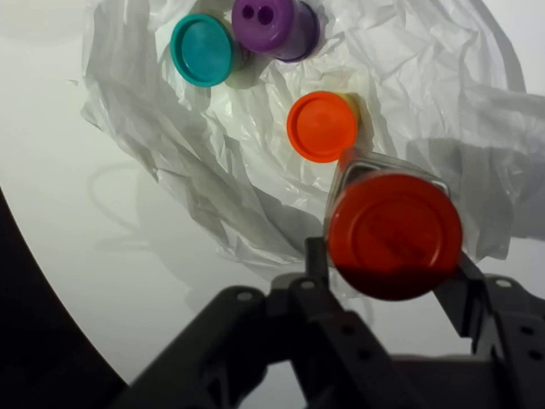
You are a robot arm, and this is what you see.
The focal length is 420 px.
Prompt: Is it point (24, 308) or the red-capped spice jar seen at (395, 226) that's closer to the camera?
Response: red-capped spice jar seen at (395, 226)

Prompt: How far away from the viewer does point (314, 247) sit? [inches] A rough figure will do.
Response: 6

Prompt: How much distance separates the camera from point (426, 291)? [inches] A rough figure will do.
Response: 5

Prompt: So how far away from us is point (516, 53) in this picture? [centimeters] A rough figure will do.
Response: 28

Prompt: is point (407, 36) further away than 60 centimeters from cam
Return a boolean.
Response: False

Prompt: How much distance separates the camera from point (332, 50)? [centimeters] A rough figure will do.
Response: 32

